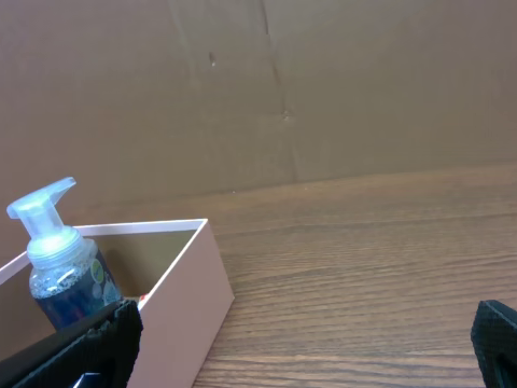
Q: Before grasping the bottle at pixel x=73, y=289, does the gripper need to go left?
A: yes
Q: Tool tip moves 10 centimeters along its heading. Still short of the bottle at pixel x=73, y=289 afterwards?
A: yes
